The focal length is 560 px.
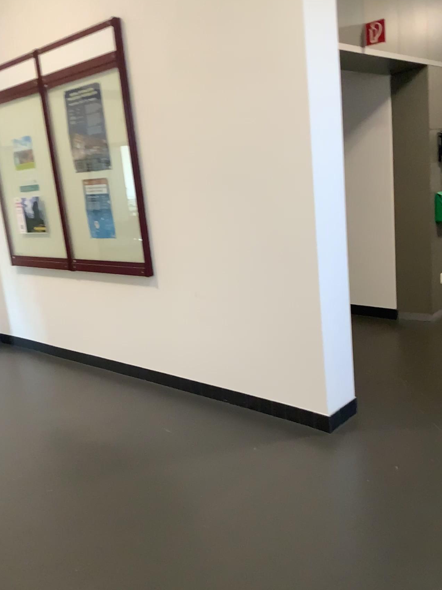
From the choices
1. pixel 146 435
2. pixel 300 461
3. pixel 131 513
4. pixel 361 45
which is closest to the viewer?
pixel 131 513

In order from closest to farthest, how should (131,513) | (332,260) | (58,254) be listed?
(131,513), (332,260), (58,254)

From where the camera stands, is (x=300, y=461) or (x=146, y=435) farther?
(x=146, y=435)

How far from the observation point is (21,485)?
9.10ft

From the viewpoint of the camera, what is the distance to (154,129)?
340 centimetres

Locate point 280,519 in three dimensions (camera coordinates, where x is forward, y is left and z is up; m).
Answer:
(2.32, -0.25, -0.94)

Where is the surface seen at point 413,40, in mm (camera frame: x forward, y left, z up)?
(4122, -1432, 1892)

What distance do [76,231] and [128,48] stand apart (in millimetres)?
1411

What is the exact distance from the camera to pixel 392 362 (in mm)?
3935

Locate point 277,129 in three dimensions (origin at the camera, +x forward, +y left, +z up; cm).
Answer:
(281, -29, 84)

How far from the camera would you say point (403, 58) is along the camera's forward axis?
3991 millimetres

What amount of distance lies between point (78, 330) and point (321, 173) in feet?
8.37

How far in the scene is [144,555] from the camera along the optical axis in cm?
218

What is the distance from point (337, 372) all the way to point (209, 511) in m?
1.10

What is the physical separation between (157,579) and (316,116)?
2160mm

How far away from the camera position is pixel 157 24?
320cm

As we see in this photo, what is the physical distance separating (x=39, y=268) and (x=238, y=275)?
2126mm

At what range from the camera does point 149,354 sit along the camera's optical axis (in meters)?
3.97

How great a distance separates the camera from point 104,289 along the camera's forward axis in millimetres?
4152

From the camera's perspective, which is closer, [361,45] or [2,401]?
[361,45]

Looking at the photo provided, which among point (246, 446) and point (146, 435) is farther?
point (146, 435)

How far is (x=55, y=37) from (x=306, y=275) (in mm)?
2487

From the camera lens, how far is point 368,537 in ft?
7.09
